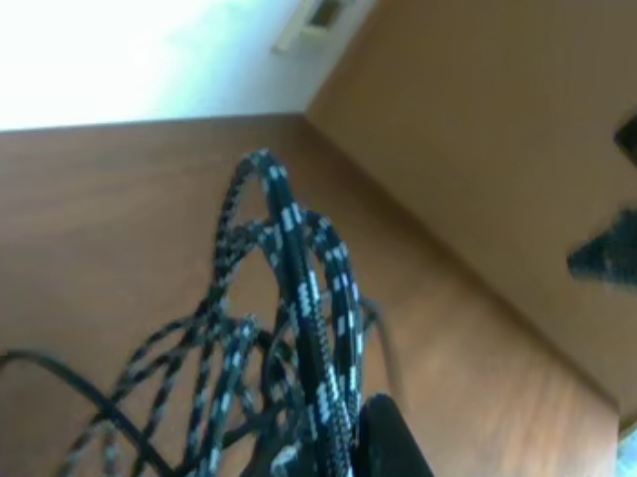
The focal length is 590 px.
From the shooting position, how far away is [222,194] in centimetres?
79.9

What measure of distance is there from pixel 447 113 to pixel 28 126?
0.683 meters

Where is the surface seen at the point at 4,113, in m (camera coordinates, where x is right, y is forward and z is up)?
(-0.328, 0.633, 0.132)

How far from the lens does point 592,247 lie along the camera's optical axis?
1.277 feet

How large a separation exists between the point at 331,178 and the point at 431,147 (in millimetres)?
205

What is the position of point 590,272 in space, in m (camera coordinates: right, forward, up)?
(0.188, 0.395, -0.024)

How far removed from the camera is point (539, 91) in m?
0.963

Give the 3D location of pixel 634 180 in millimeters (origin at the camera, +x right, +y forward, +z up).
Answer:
(514, 921, 94)

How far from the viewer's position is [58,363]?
0.480 meters

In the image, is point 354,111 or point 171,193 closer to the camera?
point 171,193

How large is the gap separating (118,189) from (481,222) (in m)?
0.654

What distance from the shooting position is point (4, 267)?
520 millimetres

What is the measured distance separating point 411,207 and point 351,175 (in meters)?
0.136

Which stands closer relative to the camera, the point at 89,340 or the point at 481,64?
the point at 89,340

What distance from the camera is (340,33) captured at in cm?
105.4

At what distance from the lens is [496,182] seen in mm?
1038

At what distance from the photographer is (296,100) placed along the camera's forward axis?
3.696ft

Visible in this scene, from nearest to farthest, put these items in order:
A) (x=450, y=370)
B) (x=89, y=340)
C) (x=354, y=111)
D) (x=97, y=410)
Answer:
1. (x=97, y=410)
2. (x=89, y=340)
3. (x=450, y=370)
4. (x=354, y=111)

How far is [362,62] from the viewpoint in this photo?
3.646 ft

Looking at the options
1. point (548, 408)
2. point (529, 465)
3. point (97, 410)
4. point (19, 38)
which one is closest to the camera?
point (97, 410)

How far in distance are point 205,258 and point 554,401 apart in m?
0.575

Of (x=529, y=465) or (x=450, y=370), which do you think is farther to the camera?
(x=450, y=370)
